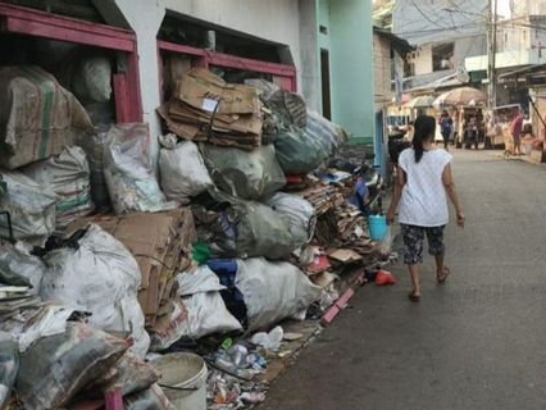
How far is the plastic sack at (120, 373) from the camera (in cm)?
324.4
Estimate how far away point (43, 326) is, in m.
3.084
